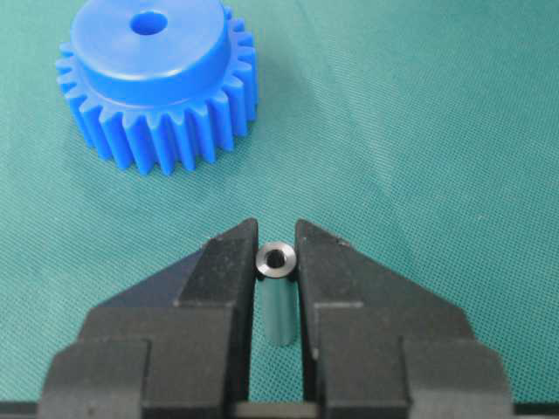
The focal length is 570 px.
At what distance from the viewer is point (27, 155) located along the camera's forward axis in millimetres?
235

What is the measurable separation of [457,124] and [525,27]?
0.08 meters

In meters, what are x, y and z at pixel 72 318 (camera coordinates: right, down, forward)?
(-0.071, 0.035, 0.197)

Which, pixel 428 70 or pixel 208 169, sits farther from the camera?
pixel 428 70

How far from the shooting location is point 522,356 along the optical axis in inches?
7.37

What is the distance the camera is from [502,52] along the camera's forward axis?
0.27m

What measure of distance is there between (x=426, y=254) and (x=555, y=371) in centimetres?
5.6

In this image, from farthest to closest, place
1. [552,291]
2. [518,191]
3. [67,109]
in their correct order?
1. [67,109]
2. [518,191]
3. [552,291]

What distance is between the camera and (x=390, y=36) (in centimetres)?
27.2

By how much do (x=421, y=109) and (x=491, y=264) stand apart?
77 millimetres

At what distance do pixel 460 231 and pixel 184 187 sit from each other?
0.11 m

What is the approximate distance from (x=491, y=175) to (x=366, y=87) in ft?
0.22

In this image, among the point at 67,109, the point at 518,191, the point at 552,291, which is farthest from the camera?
the point at 67,109

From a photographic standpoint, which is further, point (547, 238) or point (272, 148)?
point (272, 148)

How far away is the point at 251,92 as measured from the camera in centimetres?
23.0

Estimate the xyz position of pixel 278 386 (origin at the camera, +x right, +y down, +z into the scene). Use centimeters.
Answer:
(0.1, 5.5, 18.4)

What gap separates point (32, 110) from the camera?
0.25 metres

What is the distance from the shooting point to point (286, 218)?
8.56 inches

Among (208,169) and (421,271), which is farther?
(208,169)

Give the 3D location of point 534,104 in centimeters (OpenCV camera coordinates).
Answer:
(11.3, -5.0, 24.8)

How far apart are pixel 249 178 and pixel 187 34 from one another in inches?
2.34

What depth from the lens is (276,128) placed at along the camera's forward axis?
242 mm

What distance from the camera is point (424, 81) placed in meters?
0.26
